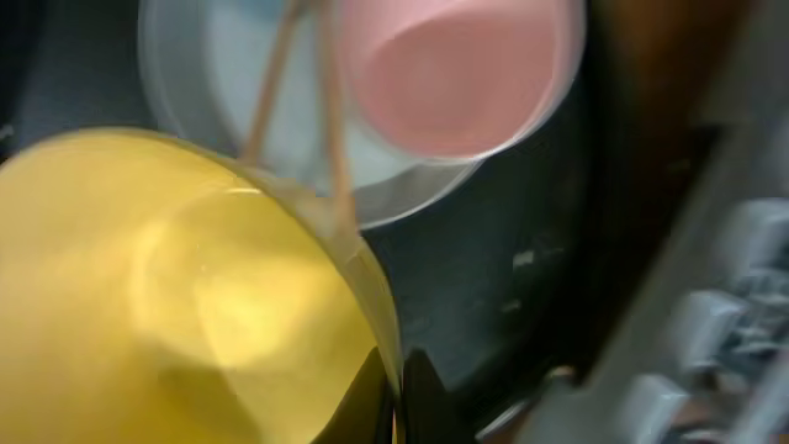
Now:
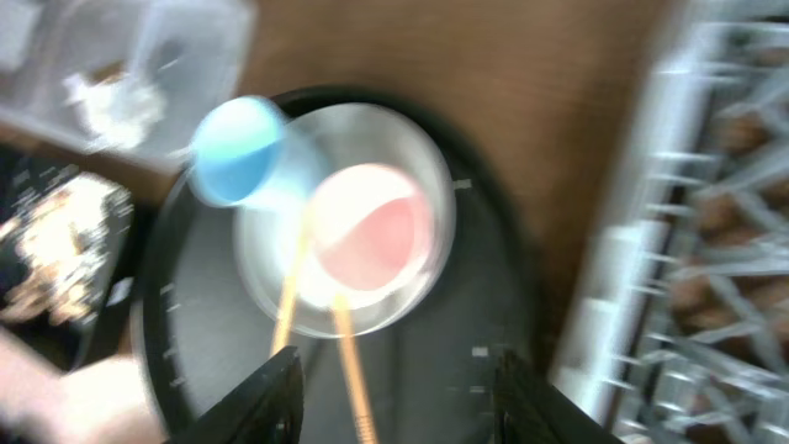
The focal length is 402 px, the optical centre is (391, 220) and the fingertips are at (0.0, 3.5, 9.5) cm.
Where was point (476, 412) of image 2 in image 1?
[507, 333]
